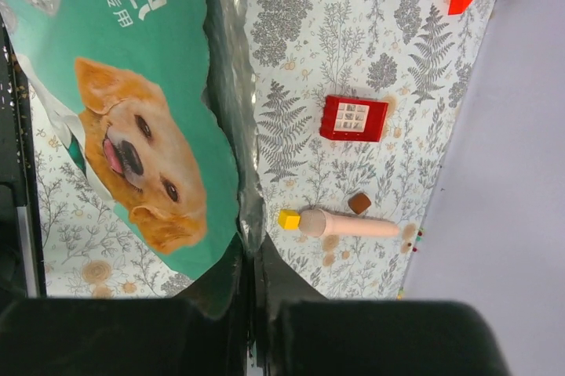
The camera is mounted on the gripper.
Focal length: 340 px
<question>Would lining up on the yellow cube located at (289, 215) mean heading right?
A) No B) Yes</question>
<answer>B</answer>
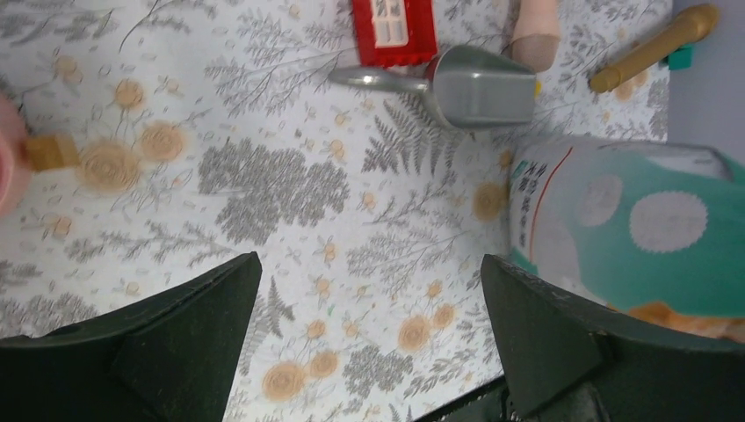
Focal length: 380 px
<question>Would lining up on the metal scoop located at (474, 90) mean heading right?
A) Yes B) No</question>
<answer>A</answer>
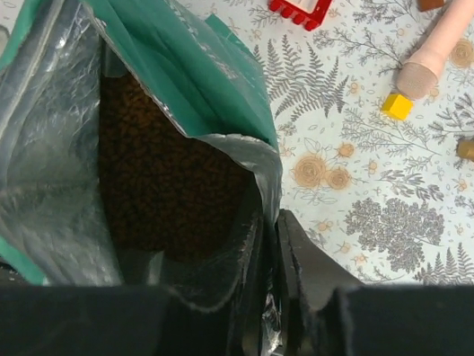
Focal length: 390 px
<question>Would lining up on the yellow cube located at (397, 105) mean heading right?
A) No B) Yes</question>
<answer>B</answer>
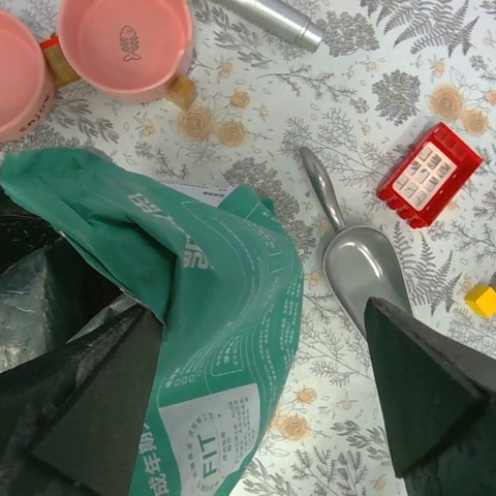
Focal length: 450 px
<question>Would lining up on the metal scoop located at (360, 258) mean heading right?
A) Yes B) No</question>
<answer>A</answer>
